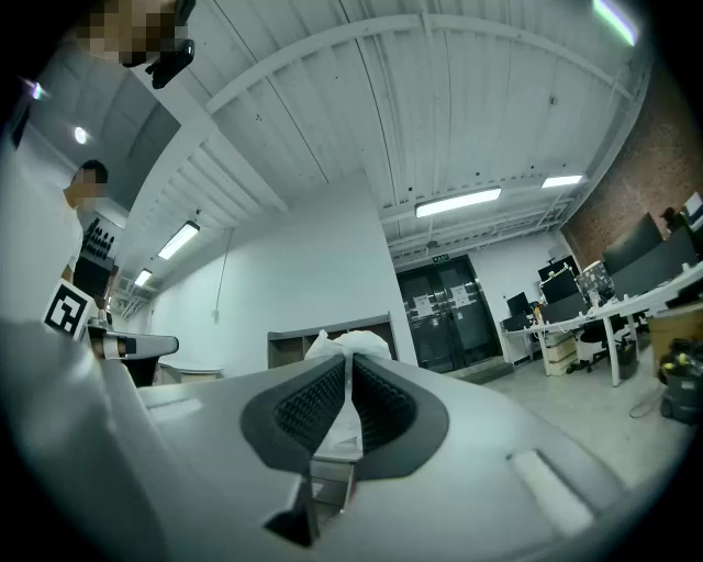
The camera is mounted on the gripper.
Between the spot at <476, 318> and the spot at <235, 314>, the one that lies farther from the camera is the spot at <476, 318>.
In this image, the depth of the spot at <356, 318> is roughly 1.1 m.
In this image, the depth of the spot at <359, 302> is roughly 1.1 m.
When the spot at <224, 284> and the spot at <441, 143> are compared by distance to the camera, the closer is the spot at <441, 143>.
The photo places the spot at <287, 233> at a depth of 1.6 m.
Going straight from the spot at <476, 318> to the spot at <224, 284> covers 4.3 m.
